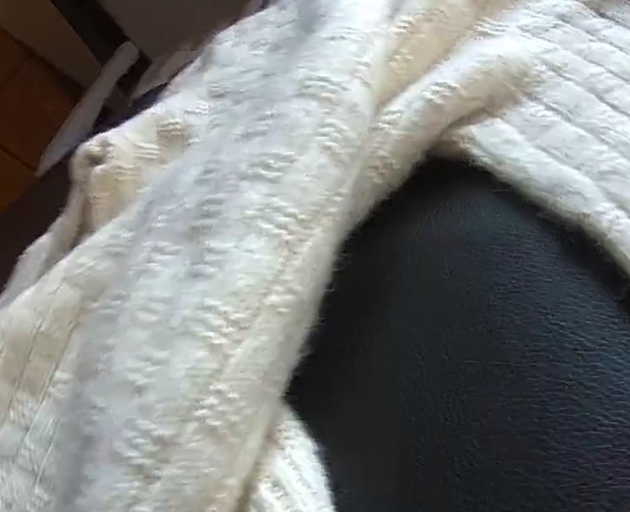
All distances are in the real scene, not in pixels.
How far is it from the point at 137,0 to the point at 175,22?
0.354ft

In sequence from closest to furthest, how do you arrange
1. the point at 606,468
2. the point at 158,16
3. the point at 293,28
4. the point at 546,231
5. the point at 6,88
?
the point at 606,468 < the point at 546,231 < the point at 293,28 < the point at 158,16 < the point at 6,88

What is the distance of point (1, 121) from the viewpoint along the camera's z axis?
1332 millimetres

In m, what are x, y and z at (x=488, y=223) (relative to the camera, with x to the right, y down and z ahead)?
(0.060, -0.014, 0.174)

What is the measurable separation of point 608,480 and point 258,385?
95 mm

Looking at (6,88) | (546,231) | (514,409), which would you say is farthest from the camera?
(6,88)

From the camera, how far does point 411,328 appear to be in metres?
0.169

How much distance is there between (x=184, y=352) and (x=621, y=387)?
0.119 metres

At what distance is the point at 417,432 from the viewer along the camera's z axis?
0.145 metres

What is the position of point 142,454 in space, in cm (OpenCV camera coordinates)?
(-4.4, 4.9, 11.9)

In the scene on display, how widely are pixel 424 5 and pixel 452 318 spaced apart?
142 millimetres

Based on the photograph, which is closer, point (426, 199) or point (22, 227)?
point (426, 199)

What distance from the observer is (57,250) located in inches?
14.85

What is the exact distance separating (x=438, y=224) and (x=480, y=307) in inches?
1.53

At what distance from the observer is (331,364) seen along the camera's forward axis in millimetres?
175

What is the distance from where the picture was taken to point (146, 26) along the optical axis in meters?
1.085

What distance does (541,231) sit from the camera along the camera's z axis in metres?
0.161

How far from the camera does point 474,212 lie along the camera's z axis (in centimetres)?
17.9

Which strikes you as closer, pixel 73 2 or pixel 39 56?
pixel 73 2

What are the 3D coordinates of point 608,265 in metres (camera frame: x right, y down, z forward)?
(0.090, -0.003, 0.143)

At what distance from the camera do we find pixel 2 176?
1.303 metres

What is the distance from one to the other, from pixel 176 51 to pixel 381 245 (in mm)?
922

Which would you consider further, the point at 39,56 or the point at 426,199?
the point at 39,56
